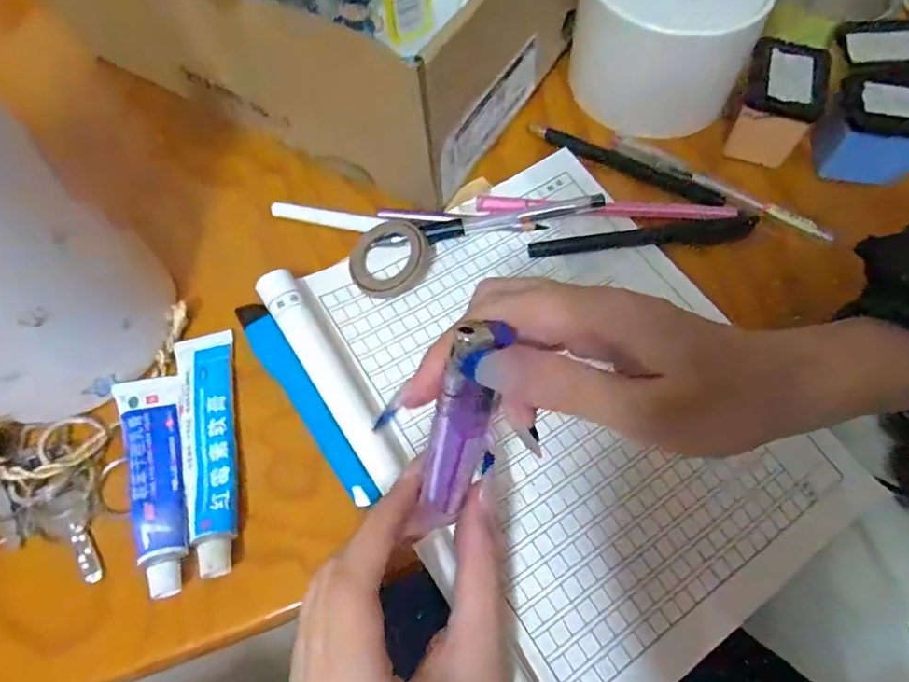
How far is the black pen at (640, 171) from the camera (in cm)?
34.9
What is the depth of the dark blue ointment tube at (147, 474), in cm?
25.7
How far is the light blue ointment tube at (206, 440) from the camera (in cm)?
26.3
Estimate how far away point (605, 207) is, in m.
0.326
